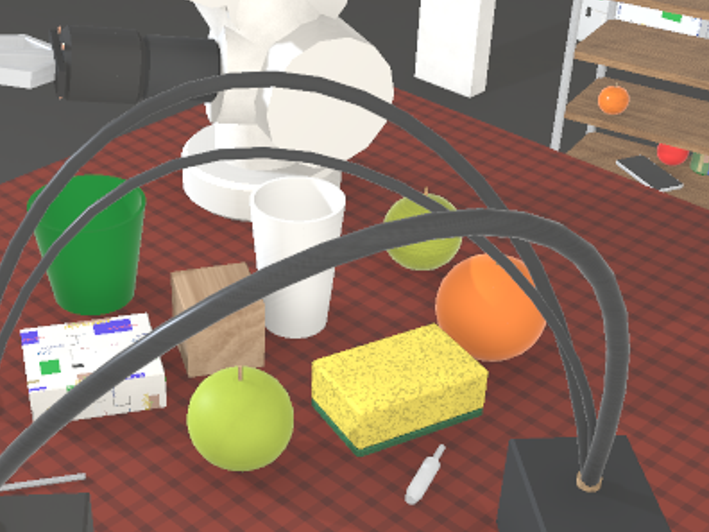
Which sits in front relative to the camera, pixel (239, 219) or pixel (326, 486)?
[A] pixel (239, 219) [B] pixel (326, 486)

B

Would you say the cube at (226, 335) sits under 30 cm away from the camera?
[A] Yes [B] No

B

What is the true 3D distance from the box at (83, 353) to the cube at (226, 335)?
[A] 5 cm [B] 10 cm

B

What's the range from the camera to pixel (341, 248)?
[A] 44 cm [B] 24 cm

A

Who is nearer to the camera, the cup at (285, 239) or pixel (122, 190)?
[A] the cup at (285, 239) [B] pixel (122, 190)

B

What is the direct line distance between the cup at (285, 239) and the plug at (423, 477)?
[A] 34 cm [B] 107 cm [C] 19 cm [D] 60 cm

C

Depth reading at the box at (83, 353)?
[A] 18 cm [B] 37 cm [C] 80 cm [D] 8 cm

C

